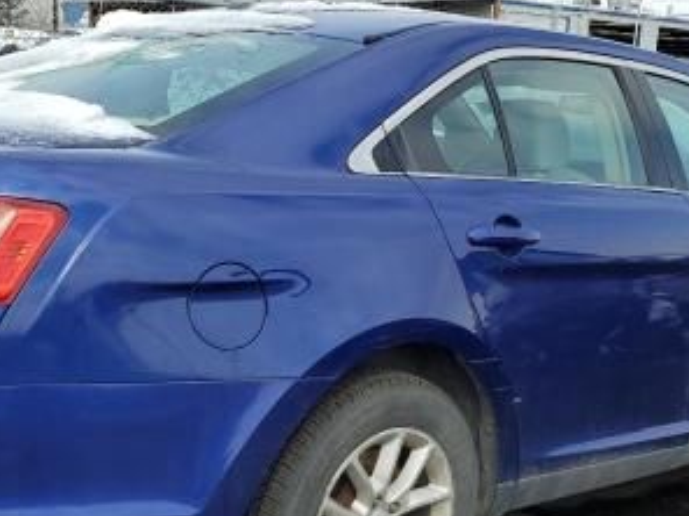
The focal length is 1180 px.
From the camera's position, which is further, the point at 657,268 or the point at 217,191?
the point at 657,268

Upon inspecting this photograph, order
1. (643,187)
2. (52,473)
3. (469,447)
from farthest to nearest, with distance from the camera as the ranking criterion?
(643,187), (469,447), (52,473)

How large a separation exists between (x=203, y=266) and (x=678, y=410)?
195cm

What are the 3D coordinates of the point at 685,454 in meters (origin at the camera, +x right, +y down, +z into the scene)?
(1.12, 0.65, 3.85)

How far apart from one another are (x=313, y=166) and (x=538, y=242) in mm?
722

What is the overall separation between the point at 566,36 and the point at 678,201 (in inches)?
24.5

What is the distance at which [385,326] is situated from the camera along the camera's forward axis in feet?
9.00

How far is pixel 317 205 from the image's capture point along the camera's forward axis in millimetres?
2698

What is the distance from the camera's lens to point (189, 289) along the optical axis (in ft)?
7.93

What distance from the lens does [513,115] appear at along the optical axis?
3370mm

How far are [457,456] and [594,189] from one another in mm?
935

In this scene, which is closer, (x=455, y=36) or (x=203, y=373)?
(x=203, y=373)

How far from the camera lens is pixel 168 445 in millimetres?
2412

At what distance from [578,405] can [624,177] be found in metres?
0.76

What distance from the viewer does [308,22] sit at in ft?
11.3

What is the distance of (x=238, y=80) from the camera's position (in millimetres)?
2996

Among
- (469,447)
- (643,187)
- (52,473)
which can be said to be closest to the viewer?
(52,473)

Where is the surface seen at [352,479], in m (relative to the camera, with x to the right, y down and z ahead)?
(0.02, 0.54, 2.84)

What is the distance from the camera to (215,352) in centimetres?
244

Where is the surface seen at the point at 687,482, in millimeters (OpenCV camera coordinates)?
(1375, 900, 4685)

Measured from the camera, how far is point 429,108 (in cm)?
311

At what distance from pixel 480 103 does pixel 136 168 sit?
1.18 metres

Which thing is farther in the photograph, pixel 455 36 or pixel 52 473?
pixel 455 36
